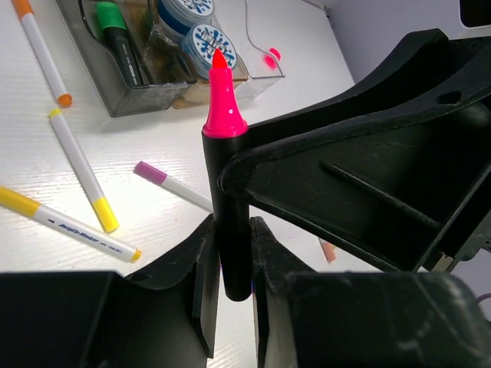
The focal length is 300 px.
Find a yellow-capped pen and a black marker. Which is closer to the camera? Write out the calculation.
Yellow-capped pen: at (87, 179), depth ~ 27.3 cm
Black marker: at (116, 36), depth ~ 32.6 cm
Depths: 27.3 < 32.6
Closer to the camera: yellow-capped pen
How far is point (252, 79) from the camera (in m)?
0.380
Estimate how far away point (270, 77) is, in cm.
41.0
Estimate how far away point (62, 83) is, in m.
0.281
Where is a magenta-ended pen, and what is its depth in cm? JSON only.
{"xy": [146, 170], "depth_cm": 31.1}
